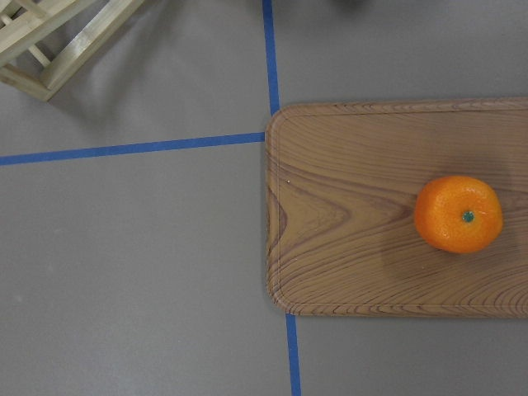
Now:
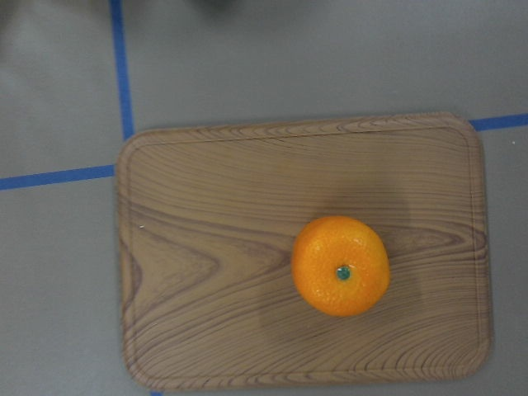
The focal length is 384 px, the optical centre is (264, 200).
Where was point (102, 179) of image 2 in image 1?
[253, 143]
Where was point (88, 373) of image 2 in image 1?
[237, 299]
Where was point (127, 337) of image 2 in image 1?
[272, 270]
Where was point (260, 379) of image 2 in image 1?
[380, 308]
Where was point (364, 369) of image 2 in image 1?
[467, 304]
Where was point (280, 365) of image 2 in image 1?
[397, 298]
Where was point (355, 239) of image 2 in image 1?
[478, 191]
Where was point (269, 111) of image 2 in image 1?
[393, 92]
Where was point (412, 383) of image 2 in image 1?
[506, 318]
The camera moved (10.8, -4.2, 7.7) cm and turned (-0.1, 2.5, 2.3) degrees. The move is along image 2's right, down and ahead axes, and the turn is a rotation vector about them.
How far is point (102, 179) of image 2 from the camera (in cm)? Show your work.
Match in image 1: (253, 143)
Lens distortion: small
Without the rotation = (253, 143) rotated by (0.1, -2.5, -2.3) degrees = (234, 143)
Shift in x = 234 - 102 = 132 px
Pixels from centre = 234 - 264 = -30 px
Depth = (focal length * move right - pixels from centre * move ahead) / shift = (384 * 10.8 - (-30) * 7.7) / 132 = (4147.2 - (-231)) / 132 = 4378.2 / 132 = 33.2 cm
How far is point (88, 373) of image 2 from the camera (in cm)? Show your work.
Match in image 1: (237, 299)
Lens distortion: small
Without the rotation = (237, 299) rotated by (0.1, -2.5, -2.3) degrees = (224, 300)
Shift in x = 224 - 88 = 136 px
Pixels from centre = 224 - 264 = -40 px
Depth = (focal length * move right - pixels from centre * move ahead) / shift = (384 * 10.8 - (-40) * 7.7) / 136 = (4147.2 - (-308)) / 136 = 4455.2 / 136 = 32.8 cm
